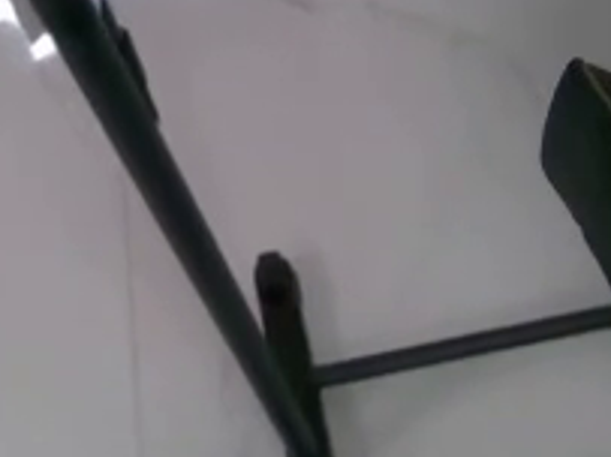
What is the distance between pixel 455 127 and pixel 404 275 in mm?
178

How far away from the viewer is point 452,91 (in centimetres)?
105.6

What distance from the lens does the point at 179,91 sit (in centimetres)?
112.2

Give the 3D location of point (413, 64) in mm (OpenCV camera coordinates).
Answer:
(113, -178, 1088)

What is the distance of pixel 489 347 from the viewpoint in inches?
35.01

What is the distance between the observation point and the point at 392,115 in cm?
105.3

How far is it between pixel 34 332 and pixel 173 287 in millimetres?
149

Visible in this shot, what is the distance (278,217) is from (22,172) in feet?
1.029

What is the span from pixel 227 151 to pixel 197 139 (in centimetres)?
3.9

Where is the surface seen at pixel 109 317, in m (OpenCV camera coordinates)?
(-0.194, 0.088, 0.968)

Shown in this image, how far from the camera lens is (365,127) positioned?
1.050m

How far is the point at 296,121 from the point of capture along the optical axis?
1068 millimetres

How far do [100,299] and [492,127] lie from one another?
1.392 feet

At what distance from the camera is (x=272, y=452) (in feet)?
2.844

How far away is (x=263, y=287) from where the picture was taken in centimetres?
92.4

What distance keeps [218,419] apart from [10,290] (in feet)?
0.896

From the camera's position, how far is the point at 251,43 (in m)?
1.150

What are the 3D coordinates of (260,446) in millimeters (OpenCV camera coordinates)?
(-42, 185, 873)
